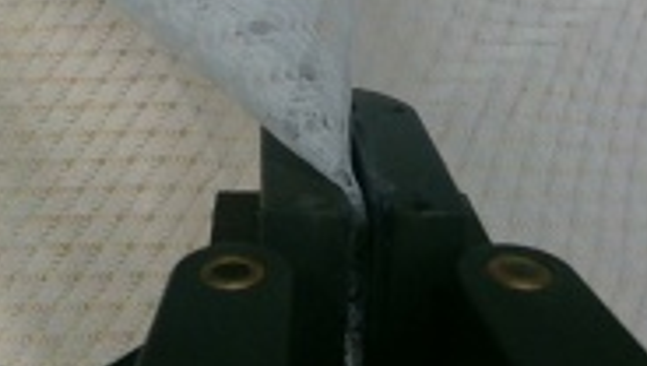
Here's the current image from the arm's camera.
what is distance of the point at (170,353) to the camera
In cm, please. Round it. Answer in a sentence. Relative to the camera, the point at (170,353) sits at a depth of 6 cm.
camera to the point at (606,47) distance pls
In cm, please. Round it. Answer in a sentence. The point at (606,47) is at a depth of 20 cm.
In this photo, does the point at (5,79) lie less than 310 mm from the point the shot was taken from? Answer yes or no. Yes.
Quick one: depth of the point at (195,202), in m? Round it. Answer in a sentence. Seen from the camera, the point at (195,202) lies at a depth of 0.17 m.
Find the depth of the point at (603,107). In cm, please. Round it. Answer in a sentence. The z-distance from the camera to the point at (603,107) is 20 cm.
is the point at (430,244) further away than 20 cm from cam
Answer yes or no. No.
